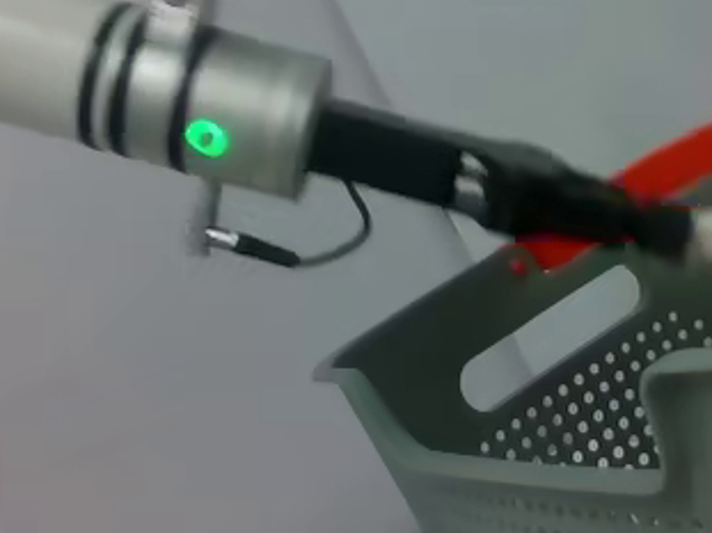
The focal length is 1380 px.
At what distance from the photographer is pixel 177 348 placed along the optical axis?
0.933 m

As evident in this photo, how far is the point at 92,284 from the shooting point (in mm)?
919

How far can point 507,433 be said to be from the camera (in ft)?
2.142

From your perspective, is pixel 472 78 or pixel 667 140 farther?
pixel 472 78

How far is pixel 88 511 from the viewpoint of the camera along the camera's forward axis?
91.1 cm

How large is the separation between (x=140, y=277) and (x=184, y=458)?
0.397ft

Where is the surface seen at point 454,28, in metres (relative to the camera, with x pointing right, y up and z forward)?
(0.062, 0.151, 0.871)

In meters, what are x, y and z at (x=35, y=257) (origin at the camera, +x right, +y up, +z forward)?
(-0.202, 0.007, 0.910)

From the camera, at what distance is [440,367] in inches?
25.30

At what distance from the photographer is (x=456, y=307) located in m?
0.651

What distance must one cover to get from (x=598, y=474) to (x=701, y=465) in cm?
5.5

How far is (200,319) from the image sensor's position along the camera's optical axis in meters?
0.939

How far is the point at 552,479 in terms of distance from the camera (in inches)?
17.04

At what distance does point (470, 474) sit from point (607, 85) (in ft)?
1.153

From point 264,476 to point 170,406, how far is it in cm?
7.9

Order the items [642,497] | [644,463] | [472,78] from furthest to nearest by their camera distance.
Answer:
[472,78]
[644,463]
[642,497]

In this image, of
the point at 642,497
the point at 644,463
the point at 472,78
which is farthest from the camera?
the point at 472,78

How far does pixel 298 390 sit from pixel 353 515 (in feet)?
0.306

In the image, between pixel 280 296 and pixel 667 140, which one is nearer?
pixel 667 140

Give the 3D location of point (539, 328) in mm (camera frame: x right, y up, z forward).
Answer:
(130, -44, 981)

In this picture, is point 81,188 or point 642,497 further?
point 81,188

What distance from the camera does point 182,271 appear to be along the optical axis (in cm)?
93.7

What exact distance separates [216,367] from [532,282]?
330mm
